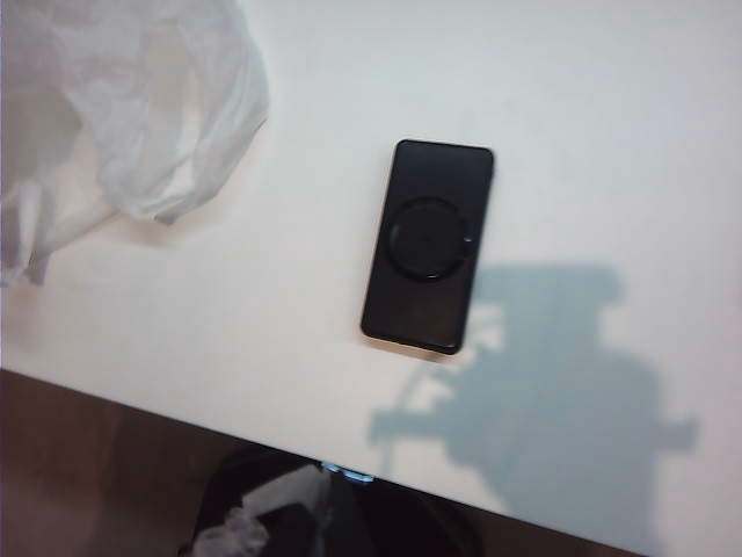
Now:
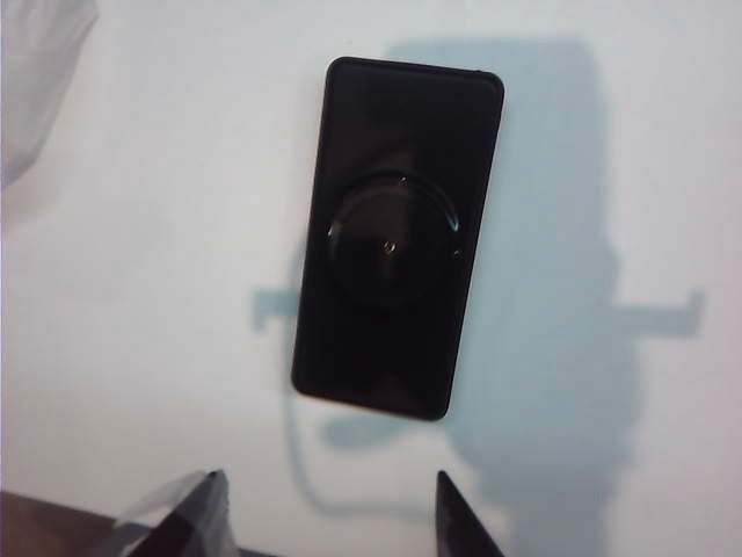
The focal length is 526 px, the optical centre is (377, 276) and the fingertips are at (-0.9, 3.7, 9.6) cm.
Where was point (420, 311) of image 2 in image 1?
[444, 278]
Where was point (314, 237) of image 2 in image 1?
[382, 233]
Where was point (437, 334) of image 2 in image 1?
[455, 293]
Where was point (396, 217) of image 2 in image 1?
[432, 221]
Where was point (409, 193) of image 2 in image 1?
[441, 208]
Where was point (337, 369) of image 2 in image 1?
[390, 315]
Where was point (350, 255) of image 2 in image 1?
[403, 243]
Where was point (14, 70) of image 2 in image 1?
[222, 138]
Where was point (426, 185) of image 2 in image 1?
[450, 204]
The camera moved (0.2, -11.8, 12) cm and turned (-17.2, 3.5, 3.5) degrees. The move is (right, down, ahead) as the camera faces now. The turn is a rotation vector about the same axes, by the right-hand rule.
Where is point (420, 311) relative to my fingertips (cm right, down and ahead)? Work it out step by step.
Same point in image 1: (444, 278)
Lens distortion: small
With the camera's turn undone = (444, 278) rotated by (17.2, -3.5, -3.5) degrees = (409, 113)
Shift in y = 113 − 311 = -198 px
Pixels from centre = 113 − 276 = -163 px
Depth = (focal length × move down − pixels from centre × move ahead) ÷ shift = (526 × (-11.8) − (-163) × 12) ÷ (-198) = (-6206.8 − (-1956)) ÷ (-198) = -4250.8 ÷ (-198) = 21.5 cm
Right of the camera = (x − centre x) × depth ÷ focal length = (420 − 377) × 21.5 ÷ 526 = 1.8 cm
Down from the camera = (y − centre y) × depth ÷ focal length = (311 − 276) × 21.5 ÷ 526 = 1.4 cm
Offset = (right, down, depth) − fingertips = (1.8, 1.4, 21.5) − (-0.9, 3.7, 9.6) = (2.7, -2.3, 11.9) cm
Between the fingers? no
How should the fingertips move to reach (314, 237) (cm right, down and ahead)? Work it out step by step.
Same point in image 1: (382, 233)
Lens distortion: small
With the camera's turn undone = (382, 233) rotated by (17.2, -3.5, -3.5) degrees = (341, 65)
Shift in y = 65 − 237 = -172 px
Pixels from centre = 65 − 276 = -211 px
Depth = (focal length × move down − pixels from centre × move ahead) ÷ shift = (526 × (-11.8) − (-211) × 12) ÷ (-172) = (-6206.8 − (-2532)) ÷ (-172) = -3674.8 ÷ (-172) = 21.4 cm
Right of the camera = (x − centre x) × depth ÷ focal length = (314 − 377) × 21.4 ÷ 526 = -2.6 cm
Down from the camera = (y − centre y) × depth ÷ focal length = (237 − 276) × 21.4 ÷ 526 = -1.6 cm
Offset = (right, down, depth) − fingertips = (-2.6, -1.6, 21.4) − (-0.9, 3.7, 9.6) = (-1.7, -5.3, 11.8) cm
Between the fingers? no
